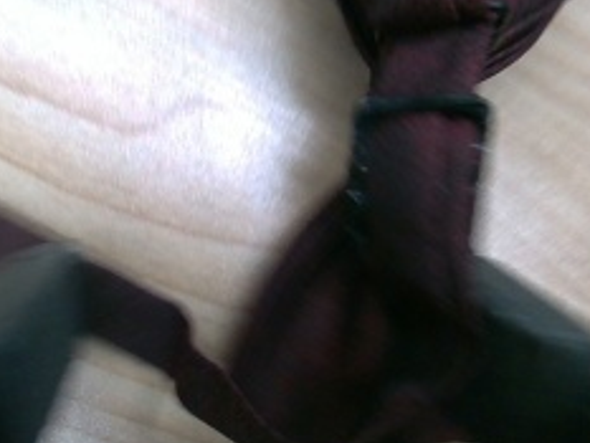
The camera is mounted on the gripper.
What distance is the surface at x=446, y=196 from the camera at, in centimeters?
Around 8.7 centimeters.
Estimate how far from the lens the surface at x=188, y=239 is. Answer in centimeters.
Around 10.4 centimeters.
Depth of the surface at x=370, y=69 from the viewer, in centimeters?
Around 10.3 centimeters.
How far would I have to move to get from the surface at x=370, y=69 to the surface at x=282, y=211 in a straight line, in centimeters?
Around 3.0 centimeters.
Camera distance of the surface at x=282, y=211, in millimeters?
Around 108 millimeters.
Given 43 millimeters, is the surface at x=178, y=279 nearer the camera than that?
No.
